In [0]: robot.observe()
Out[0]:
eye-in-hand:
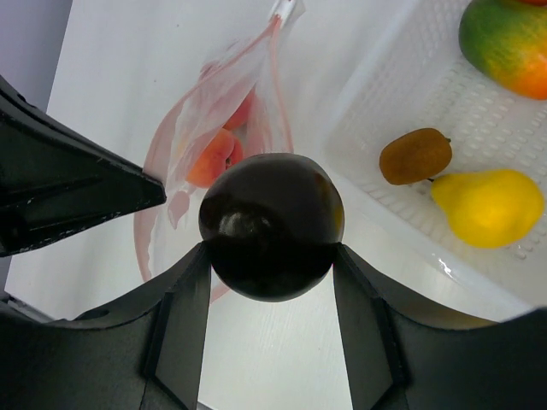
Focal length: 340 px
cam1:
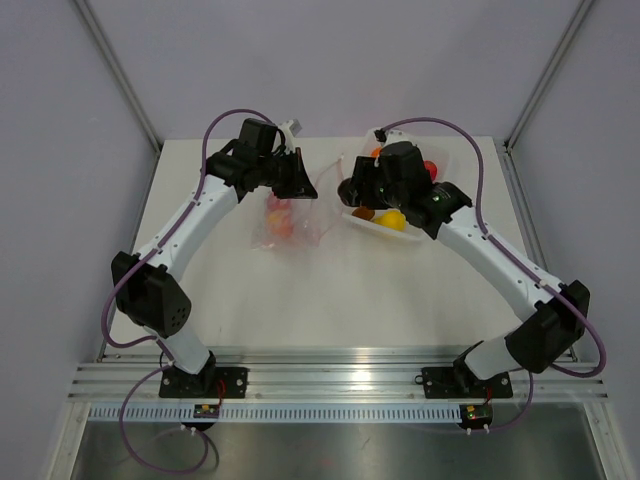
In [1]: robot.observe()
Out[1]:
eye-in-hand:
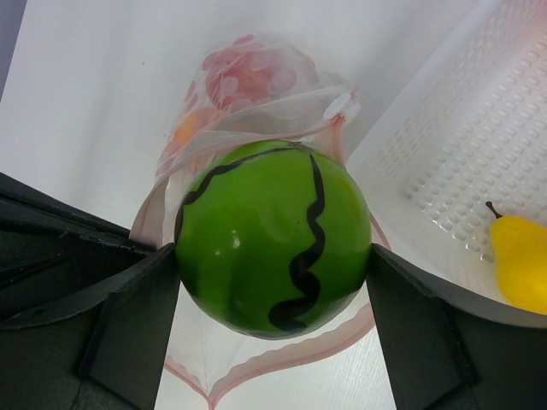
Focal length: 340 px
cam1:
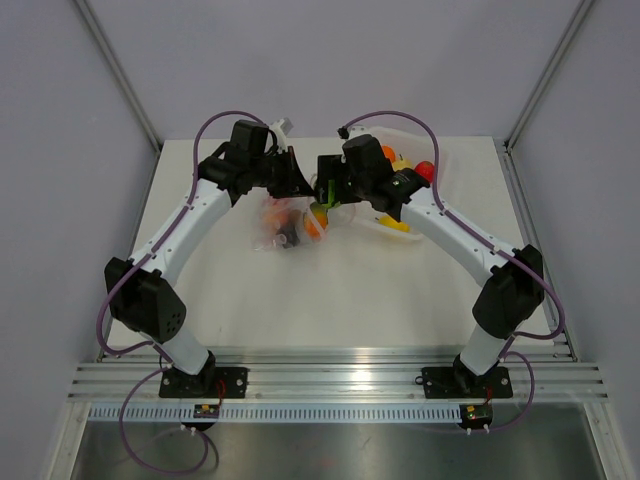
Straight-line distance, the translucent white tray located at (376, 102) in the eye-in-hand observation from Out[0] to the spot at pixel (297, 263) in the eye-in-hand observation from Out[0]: 10.0 inches.
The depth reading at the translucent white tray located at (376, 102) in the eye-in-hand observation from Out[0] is 12.9 inches.
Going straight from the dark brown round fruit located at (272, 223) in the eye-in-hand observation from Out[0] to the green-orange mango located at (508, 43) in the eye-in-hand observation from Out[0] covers 12.1 inches.
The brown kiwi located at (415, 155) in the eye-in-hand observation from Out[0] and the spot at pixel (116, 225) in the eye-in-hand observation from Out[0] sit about 17.7 inches from each other.
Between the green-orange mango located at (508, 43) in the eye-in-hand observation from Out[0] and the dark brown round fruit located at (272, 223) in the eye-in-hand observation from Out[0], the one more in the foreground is the dark brown round fruit.
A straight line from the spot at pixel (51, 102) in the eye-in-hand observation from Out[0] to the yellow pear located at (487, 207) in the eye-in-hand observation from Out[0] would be 28.0 inches long.
